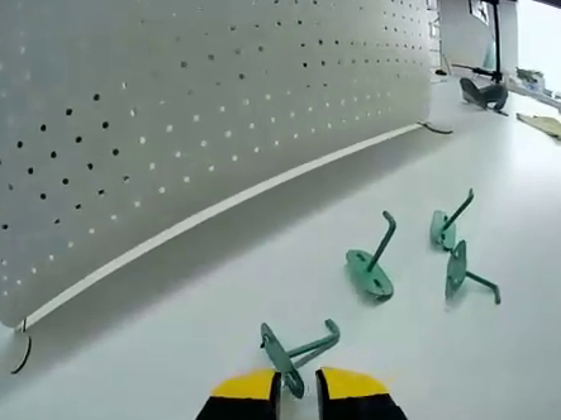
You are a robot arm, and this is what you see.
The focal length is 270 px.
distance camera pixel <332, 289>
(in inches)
around 7 in
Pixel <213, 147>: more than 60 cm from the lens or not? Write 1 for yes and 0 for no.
0
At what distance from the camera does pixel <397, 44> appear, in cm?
around 32 cm
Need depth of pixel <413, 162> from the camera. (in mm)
around 311 mm
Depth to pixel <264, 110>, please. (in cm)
around 26 cm
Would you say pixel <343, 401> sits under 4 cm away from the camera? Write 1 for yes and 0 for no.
0
